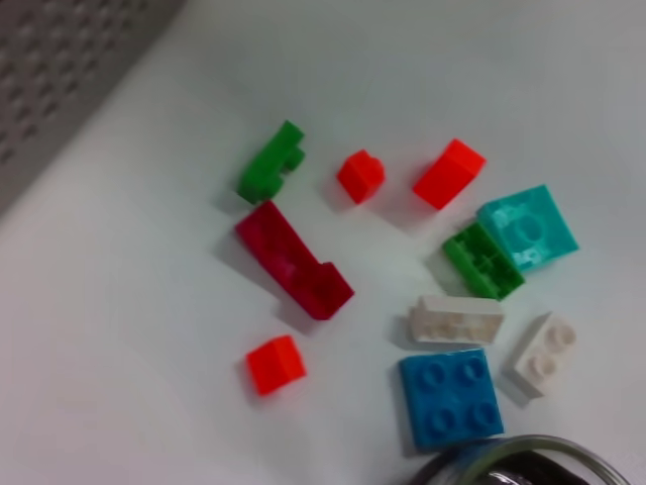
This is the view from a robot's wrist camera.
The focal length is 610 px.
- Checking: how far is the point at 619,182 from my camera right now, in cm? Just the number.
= 28.8
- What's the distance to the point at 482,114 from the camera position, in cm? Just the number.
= 28.4
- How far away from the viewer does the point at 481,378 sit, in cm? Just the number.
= 22.5
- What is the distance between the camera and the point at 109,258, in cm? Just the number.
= 21.8
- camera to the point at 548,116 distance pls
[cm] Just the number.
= 29.2
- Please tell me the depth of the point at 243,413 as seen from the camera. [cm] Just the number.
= 21.0
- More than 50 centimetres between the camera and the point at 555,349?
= No
